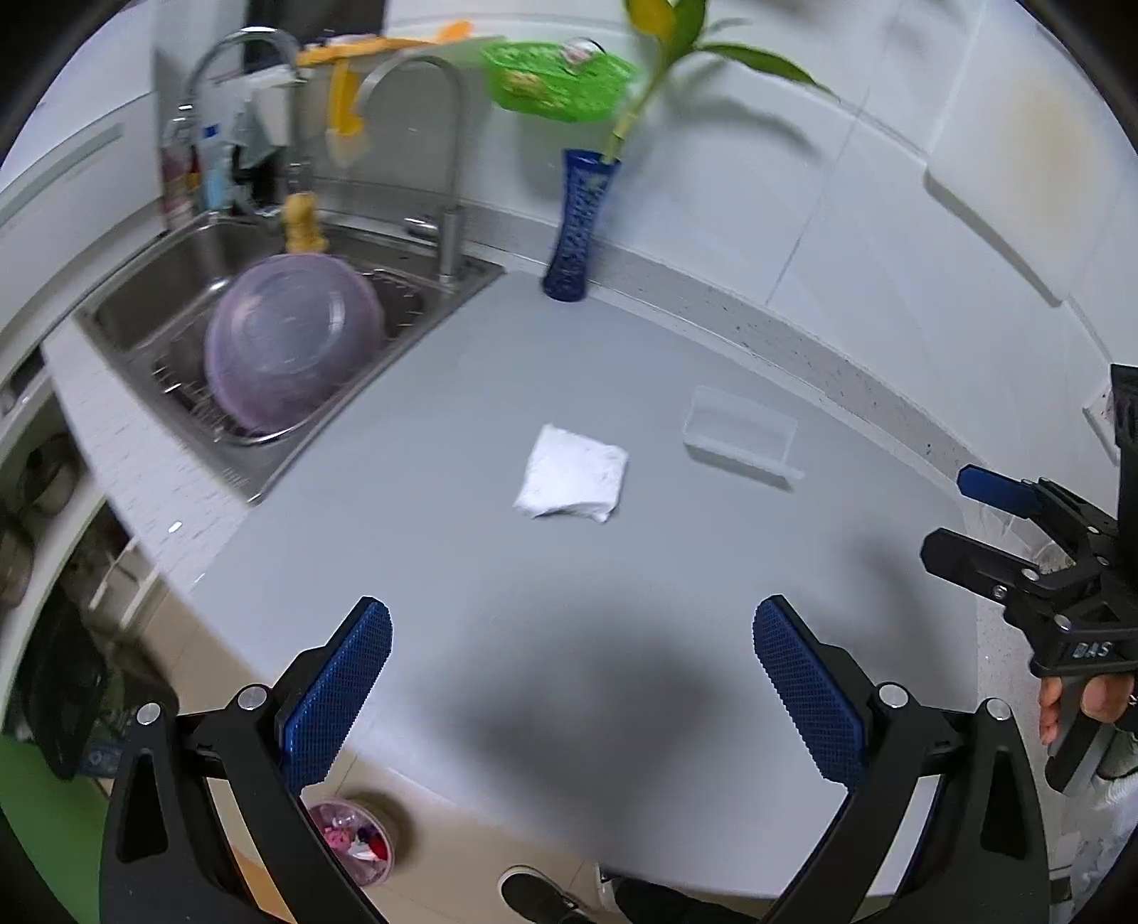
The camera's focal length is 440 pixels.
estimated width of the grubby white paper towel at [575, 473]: 0.068 metres
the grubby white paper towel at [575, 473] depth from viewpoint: 0.304 metres
